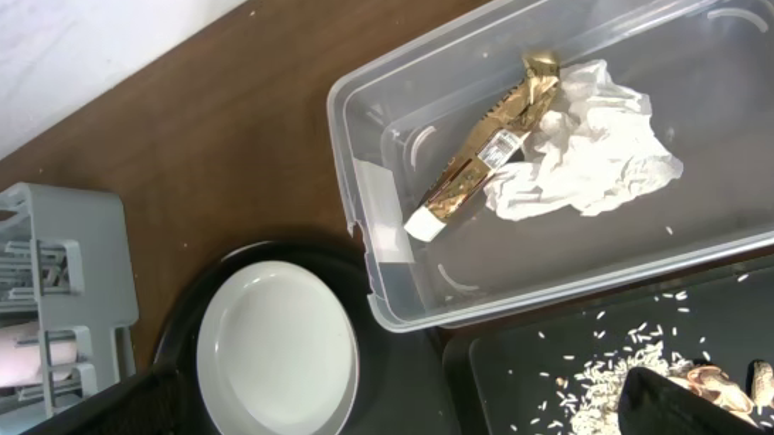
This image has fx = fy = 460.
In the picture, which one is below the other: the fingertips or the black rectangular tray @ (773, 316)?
In the picture, the fingertips are below the black rectangular tray @ (773, 316).
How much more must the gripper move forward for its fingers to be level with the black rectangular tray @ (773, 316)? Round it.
About 17 cm along the axis.
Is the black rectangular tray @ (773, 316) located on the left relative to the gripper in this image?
No
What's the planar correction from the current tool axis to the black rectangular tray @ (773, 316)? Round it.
Move the gripper 24 cm right and 11 cm down.
